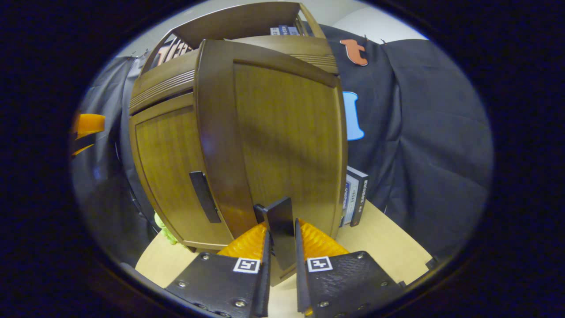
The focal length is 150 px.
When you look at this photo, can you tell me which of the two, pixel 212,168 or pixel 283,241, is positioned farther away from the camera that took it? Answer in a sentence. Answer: Pixel 283,241 is farther.
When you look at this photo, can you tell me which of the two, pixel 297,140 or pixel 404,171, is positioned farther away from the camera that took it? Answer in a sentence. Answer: Pixel 404,171 is farther.
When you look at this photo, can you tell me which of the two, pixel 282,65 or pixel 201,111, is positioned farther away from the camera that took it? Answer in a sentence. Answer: Pixel 282,65 is farther.
